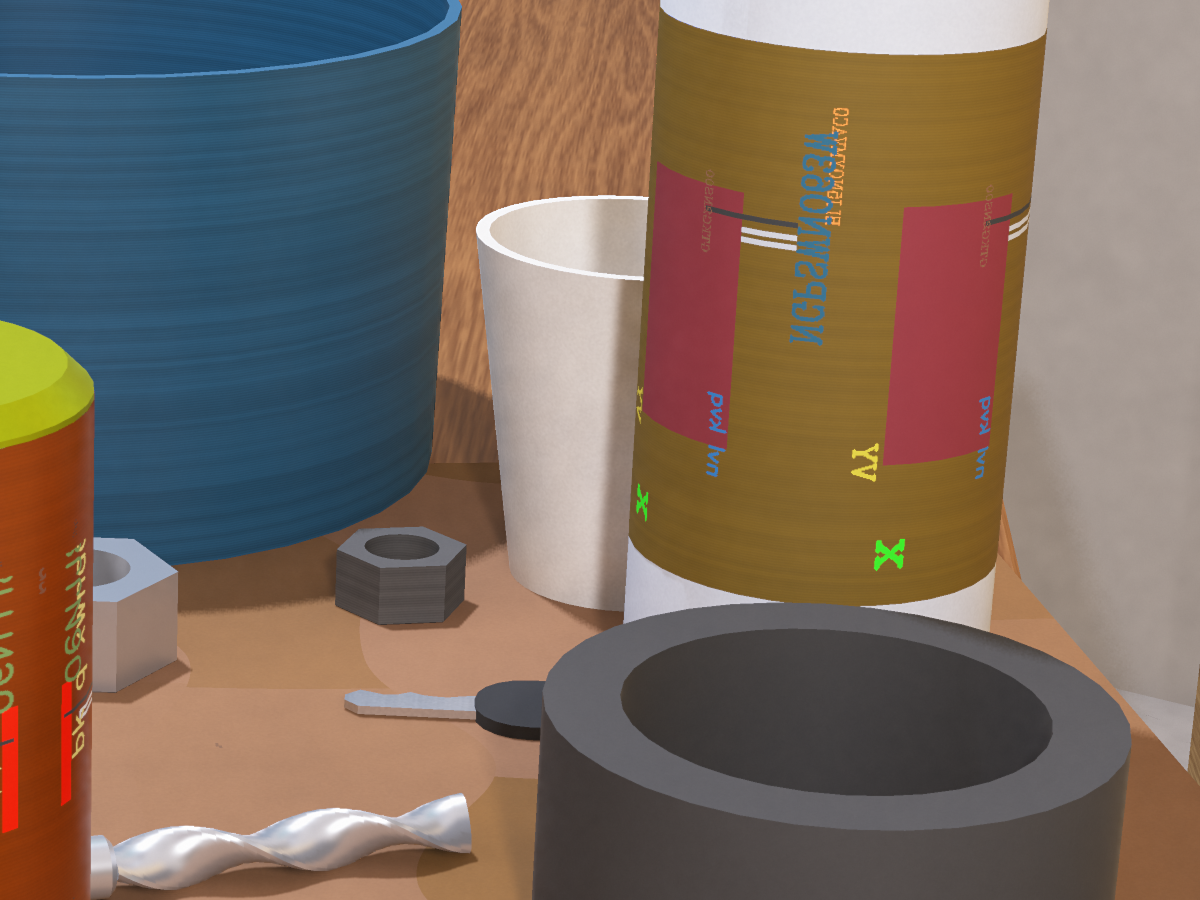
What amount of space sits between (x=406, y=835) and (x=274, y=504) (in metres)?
0.175

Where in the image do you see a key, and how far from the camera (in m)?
(487, 708), 0.717 m

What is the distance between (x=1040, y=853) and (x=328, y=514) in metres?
0.287

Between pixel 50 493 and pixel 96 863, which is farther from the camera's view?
pixel 96 863

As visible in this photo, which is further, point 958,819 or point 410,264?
point 410,264

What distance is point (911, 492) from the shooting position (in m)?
0.675

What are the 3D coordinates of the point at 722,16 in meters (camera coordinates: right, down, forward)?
(0.023, -0.082, 0.654)

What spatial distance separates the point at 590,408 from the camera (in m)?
0.762

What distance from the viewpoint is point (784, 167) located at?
0.654 meters

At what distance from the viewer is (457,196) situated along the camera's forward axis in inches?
45.00

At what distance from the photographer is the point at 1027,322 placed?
323.1 centimetres

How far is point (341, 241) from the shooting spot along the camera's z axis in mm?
797

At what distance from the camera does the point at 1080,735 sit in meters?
0.602

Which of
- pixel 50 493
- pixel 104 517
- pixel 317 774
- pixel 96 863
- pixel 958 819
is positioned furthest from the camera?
pixel 104 517

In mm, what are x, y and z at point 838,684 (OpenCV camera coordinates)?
(45, 44, 648)

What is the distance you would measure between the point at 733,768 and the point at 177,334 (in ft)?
0.638

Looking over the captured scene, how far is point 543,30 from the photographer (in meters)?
1.413

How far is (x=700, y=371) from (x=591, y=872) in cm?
12.7
